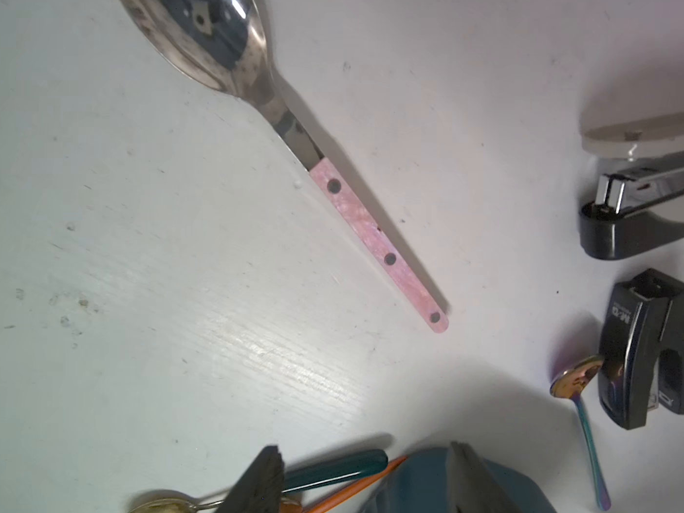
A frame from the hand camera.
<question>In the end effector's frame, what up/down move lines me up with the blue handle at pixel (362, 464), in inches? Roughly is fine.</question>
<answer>down 5</answer>
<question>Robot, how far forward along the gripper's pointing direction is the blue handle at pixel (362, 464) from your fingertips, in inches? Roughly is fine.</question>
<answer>3</answer>
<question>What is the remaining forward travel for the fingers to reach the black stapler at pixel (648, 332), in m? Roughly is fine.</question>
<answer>0.10</answer>
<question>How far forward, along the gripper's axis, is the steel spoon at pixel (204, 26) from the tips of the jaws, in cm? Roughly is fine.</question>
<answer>9</answer>
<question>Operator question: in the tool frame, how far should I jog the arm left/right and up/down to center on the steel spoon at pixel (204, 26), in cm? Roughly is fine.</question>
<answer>left 6, up 11</answer>
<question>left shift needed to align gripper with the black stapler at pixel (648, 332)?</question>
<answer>No</answer>
